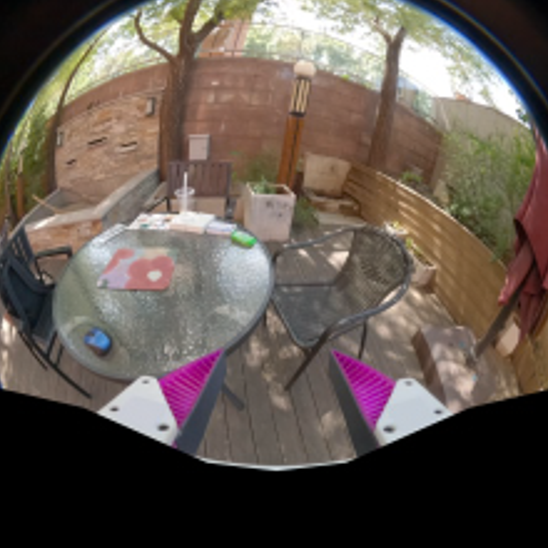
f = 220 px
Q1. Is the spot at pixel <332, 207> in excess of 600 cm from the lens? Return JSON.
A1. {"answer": false}

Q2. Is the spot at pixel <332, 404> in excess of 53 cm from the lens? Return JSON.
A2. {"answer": true}

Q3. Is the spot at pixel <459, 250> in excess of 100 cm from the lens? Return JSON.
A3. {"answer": true}

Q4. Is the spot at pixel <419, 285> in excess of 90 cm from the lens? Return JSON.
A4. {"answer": true}

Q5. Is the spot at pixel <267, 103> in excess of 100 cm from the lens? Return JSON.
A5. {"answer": true}

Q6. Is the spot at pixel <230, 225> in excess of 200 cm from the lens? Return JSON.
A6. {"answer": false}

